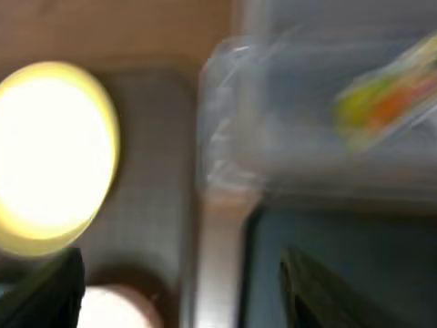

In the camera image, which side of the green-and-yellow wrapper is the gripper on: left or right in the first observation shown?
left
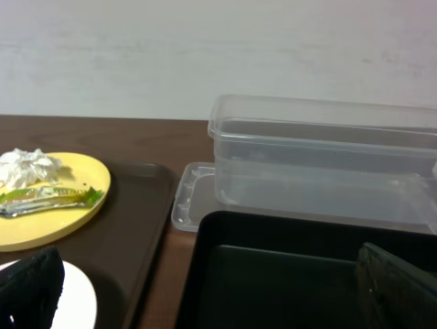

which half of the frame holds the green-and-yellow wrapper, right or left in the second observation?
left
